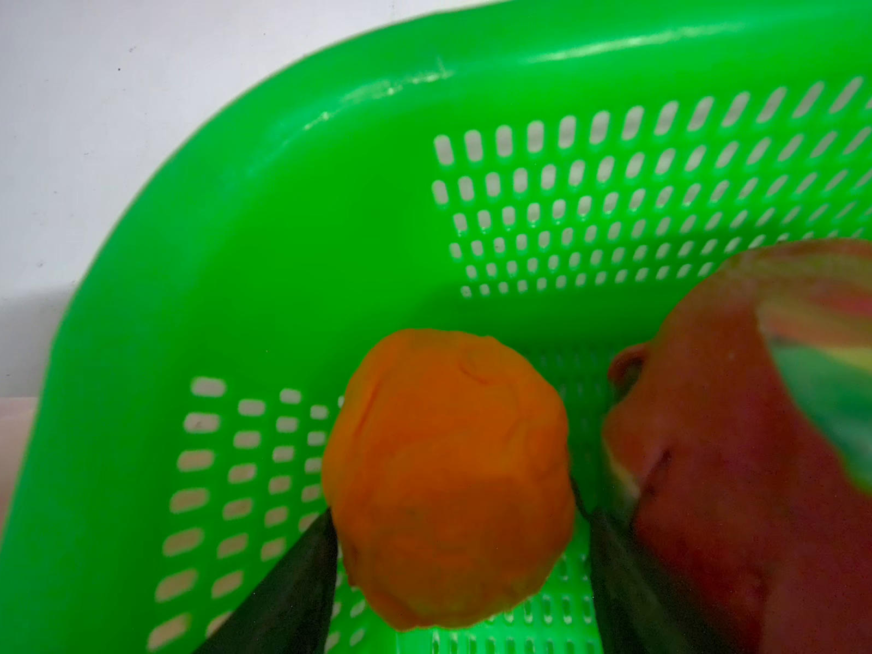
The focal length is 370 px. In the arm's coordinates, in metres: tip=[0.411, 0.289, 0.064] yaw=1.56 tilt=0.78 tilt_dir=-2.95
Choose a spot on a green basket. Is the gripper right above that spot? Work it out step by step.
Green basket: at (215, 271)
Going straight down, the gripper lands at: (461, 531)
Error right in the image ≈ -0.046 m
Error up in the image ≈ 0.054 m
Image right, in the arm's axes = (cos(yaw), sin(yaw)) = (cos(1.56), sin(1.56)) = (0.011, 1.000)
Image up, in the arm's axes = (-sin(yaw), cos(yaw)) = (-1.000, 0.011)
Move = error right * image right + error up * image up = -0.046 * (0.011, 1.000) + 0.054 * (-1.000, 0.011) = (-0.055, -0.045) m
Target = tip + move = (0.411, 0.289) + (-0.055, -0.045) = (0.356, 0.244) m
Distance to move = sqrt((-0.055)^2 + (-0.045)^2) = 0.071 m
Lined up (within 0.02 m)? 0.071 >= 0.02, so no
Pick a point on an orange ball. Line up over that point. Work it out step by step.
Orange ball: at (448, 453)
Going straight down, the gripper lands at: (461, 531)
Error right in the image ≈ 0.002 m
Error up in the image ≈ 0.018 m
Image right, in the arm's axes = (cos(yaw), sin(yaw)) = (cos(1.56), sin(1.56)) = (0.011, 1.000)
Image up, in the arm's axes = (-sin(yaw), cos(yaw)) = (-1.000, 0.011)
Move = error right * image right + error up * image up = 0.002 * (0.011, 1.000) + 0.018 * (-1.000, 0.011) = (-0.018, 0.002) m
Target = tip + move = (0.411, 0.289) + (-0.018, 0.002) = (0.393, 0.291) m
Distance to move = sqrt((-0.018)^2 + 0.002^2) = 0.018 m
Already lined up (within 0.02 m)? 0.018 < 0.02, so yes
